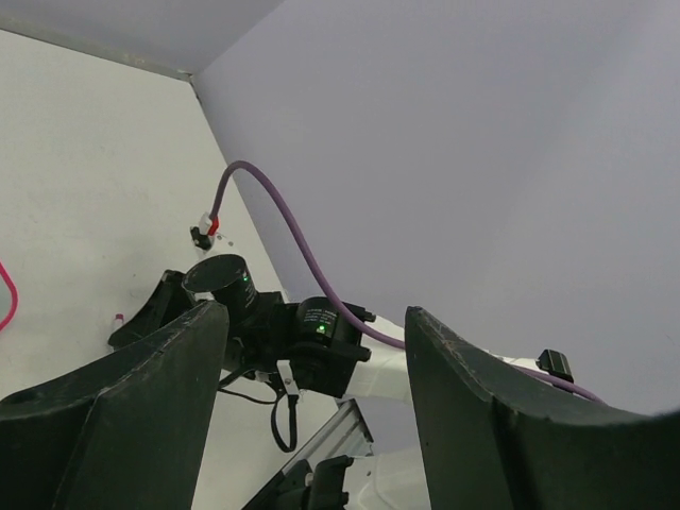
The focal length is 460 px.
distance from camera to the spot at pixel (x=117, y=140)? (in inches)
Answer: 26.8 in.
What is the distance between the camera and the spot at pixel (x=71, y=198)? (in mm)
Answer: 574 mm or so.
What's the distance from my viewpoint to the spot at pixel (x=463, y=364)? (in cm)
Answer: Roughly 9.3 cm from the viewpoint.
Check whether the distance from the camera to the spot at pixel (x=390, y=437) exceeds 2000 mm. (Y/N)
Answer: N.
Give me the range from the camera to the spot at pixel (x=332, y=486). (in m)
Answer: Roughly 0.554 m.
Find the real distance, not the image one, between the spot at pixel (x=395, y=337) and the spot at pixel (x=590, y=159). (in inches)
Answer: Roughly 18.2 in in a straight line.
